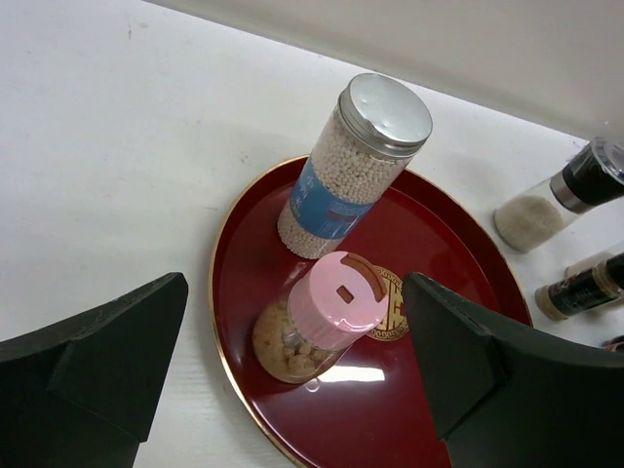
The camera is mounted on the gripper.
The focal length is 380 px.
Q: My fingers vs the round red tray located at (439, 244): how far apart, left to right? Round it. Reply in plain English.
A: It comes to 15 centimetres right.
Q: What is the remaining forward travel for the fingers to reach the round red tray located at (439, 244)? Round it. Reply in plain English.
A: Estimated 17 centimetres.
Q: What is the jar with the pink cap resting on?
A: On the dark red tray
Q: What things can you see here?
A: There is a round tray, two jars, some bottles with dark caps, a pale surface and two dark gripper fingers.
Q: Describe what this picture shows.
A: A gripper is held over a dark red round tray with a silver-lidded jar and a pink-capped jar on it, while dark-capped bottles stand off to the right.
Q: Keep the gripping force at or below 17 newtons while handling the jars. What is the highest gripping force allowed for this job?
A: The highest gripping force allowed is 17 newtons.
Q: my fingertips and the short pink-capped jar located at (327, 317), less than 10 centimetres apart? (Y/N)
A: Y
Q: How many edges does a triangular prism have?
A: Nine edges
